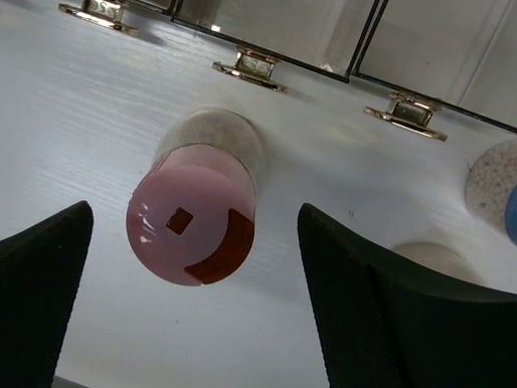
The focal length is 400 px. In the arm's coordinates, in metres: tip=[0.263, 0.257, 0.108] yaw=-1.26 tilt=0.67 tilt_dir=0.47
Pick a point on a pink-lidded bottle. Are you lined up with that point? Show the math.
Pink-lidded bottle: pixel (192, 208)
Where the gripper would land if lowered straight down: (193, 211)
Gap right in the picture: about 0.001 m
Gap up in the picture: about 0.005 m
Picture right, in the arm's axes = (cos(yaw), sin(yaw)) = (cos(-1.26), sin(-1.26)) = (0.306, -0.952)
Picture up, in the arm's axes = (-sin(yaw), cos(yaw)) = (0.952, 0.306)
Move = gap right * picture right + gap up * picture up = 0.001 * (0.306, -0.952) + 0.005 * (0.952, 0.306) = (0.005, 0.001) m
Target = tip + move = (0.263, 0.257) + (0.005, 0.001) = (0.268, 0.258) m
Length of the move = sqrt(0.005^2 + 0.001^2) = 0.005 m
Lined up (within 0.02 m)? 0.005 < 0.02, so yes
